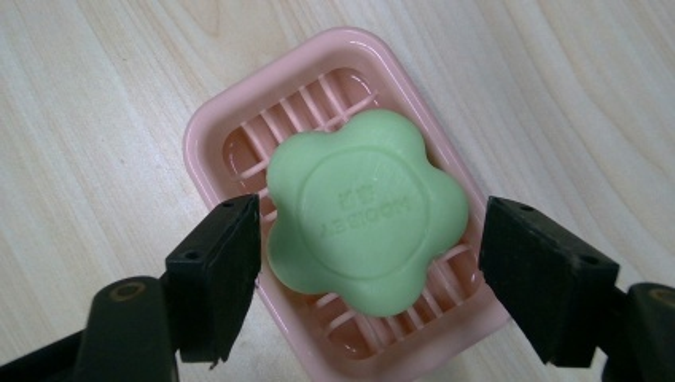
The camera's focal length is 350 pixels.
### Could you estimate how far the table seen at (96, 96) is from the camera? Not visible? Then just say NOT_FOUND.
15.9cm.

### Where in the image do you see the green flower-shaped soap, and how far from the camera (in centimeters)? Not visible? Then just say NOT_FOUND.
(366, 209), 10.1cm

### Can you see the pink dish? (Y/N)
Y.

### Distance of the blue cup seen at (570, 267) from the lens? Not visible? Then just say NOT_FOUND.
NOT_FOUND

